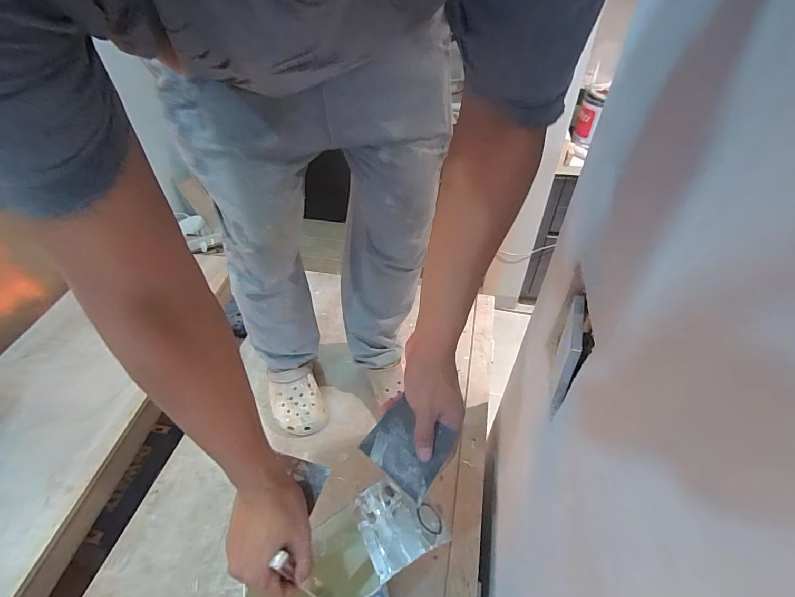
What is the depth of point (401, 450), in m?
0.437
